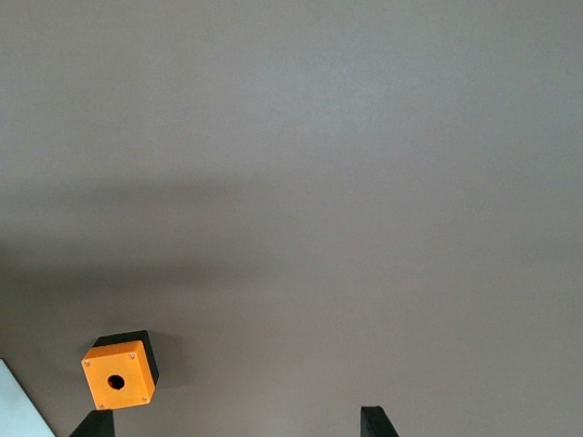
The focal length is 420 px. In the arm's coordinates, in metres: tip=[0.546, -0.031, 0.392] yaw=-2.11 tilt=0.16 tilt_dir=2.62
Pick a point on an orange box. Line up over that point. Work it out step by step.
Orange box: pixel (119, 367)
Going straight down, the gripper lands at: (252, 223)
Offset right in the picture ≈ -0.171 m
Offset up in the picture ≈ -0.171 m
Picture right, in the arm's axes = (cos(yaw), sin(yaw)) = (cos(-2.11), sin(-2.11)) = (-0.513, -0.858)
Picture up, in the arm's axes = (-sin(yaw), cos(yaw)) = (0.858, -0.513)
Move = offset right * picture right + offset up * picture up = -0.171 * (-0.513, -0.858) + (-0.171) * (0.858, -0.513) = (-0.059, 0.234) m
Goal = tip + move = (0.546, -0.031) + (-0.059, 0.234) = (0.487, 0.203) m
Distance to move = sqrt((-0.059)^2 + 0.234^2) = 0.241 m
Lined up to begin with (within 0.02 m)? 0.241 >= 0.02, so no
